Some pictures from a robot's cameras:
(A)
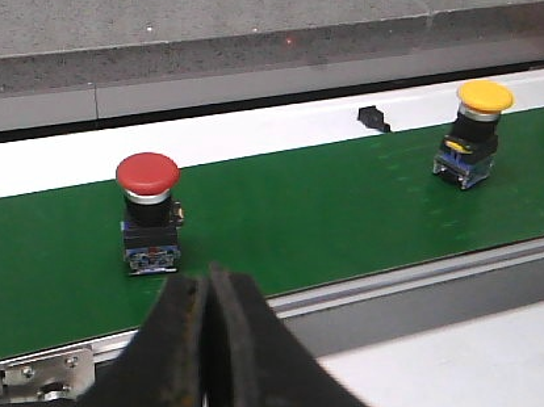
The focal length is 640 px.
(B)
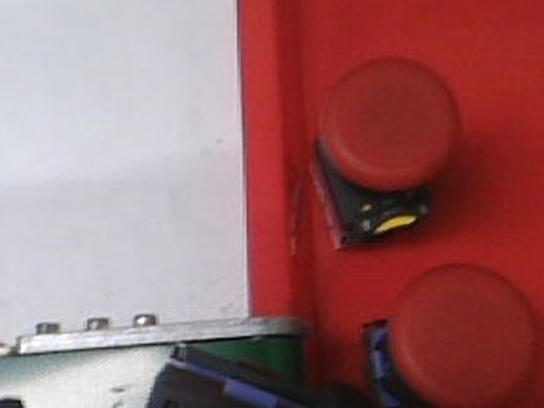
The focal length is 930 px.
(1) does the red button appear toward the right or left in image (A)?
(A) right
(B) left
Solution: B
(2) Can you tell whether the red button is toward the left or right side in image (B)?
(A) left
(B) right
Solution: B
